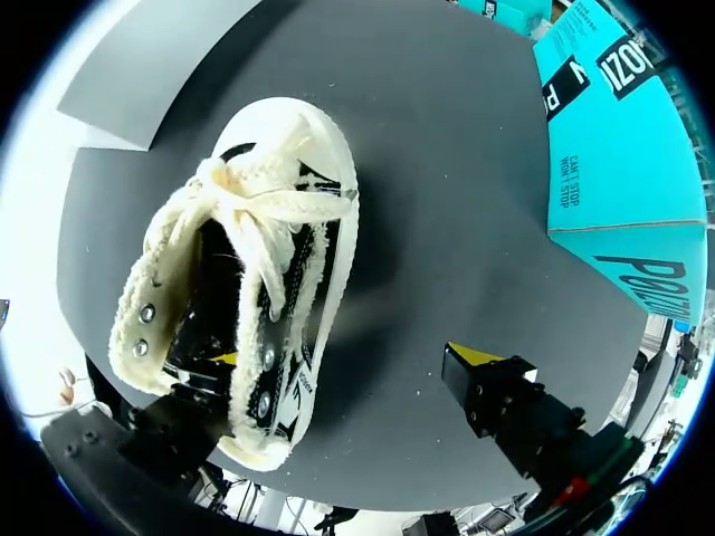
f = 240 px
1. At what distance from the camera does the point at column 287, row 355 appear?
About 3.6in.
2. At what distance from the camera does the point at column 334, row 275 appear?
About 4.7in.
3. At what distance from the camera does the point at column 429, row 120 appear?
About 5.9in.
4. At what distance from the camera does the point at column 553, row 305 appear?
About 6.2in.
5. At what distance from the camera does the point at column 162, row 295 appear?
About 2.8in.
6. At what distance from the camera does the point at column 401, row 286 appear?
About 6.2in.
